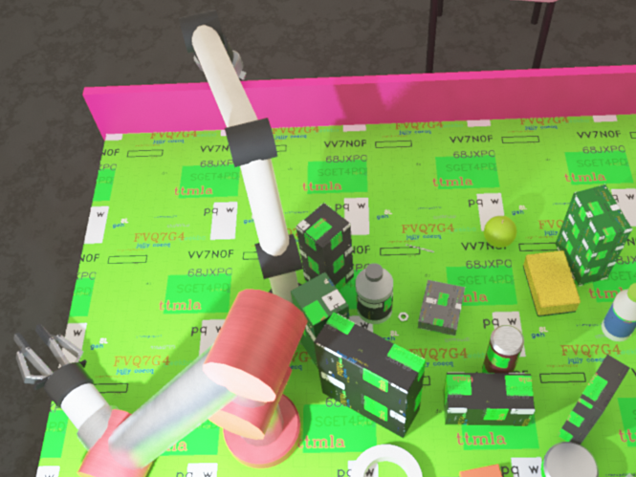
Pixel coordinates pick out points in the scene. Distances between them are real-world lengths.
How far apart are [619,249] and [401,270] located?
0.390 metres

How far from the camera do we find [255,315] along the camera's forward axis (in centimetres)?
93.8

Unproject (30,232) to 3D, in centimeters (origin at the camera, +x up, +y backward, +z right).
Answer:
(2.0, -264.1, -99.1)

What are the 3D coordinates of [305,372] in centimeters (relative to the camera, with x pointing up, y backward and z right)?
(-23.7, -134.9, -2.2)

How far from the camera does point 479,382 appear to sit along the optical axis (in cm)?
123.4

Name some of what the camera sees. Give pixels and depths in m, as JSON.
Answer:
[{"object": "box", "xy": [594, 400], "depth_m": 1.110}, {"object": "bottle", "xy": [374, 294], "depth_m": 1.307}]

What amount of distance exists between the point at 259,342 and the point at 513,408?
49.8 cm

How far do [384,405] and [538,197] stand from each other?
0.579 meters

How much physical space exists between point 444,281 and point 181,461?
0.569m

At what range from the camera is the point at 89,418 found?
1216 mm

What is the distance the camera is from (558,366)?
1.322 m

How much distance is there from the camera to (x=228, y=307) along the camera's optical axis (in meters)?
1.430

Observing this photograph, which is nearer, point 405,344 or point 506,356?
point 506,356

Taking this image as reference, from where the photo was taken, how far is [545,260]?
139.2 centimetres

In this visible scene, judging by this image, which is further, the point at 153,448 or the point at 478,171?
the point at 478,171

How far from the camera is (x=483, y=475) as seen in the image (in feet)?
3.980

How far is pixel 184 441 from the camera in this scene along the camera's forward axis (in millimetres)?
1297

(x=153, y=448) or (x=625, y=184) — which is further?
(x=625, y=184)
